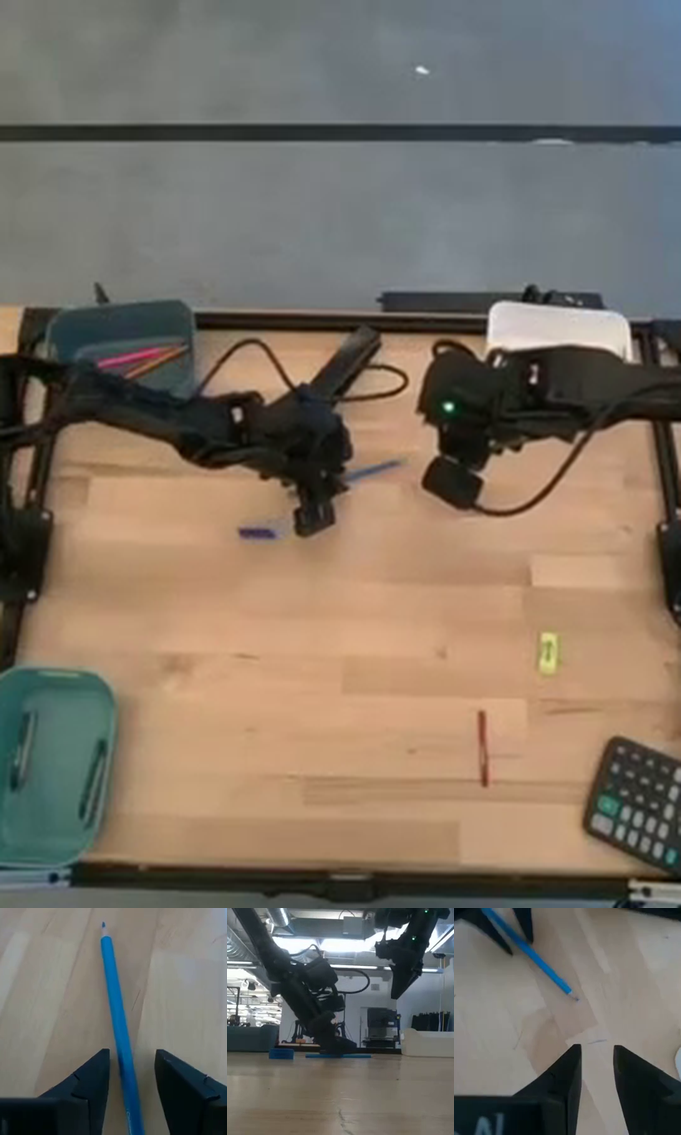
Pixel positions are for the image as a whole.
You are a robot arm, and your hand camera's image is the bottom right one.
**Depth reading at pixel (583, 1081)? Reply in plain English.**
Measured from the camera, pixel (583, 1081) is 24.6 cm away.

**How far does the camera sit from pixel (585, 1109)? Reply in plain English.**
The distance from the camera to pixel (585, 1109) is 24.5 cm.

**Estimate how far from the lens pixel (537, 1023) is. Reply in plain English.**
The range from the camera to pixel (537, 1023) is 24.3 cm.

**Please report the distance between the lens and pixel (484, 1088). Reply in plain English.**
Along the camera's viewing axis, pixel (484, 1088) is 23.3 cm out.

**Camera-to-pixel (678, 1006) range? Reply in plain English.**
Along the camera's viewing axis, pixel (678, 1006) is 26.5 cm out.

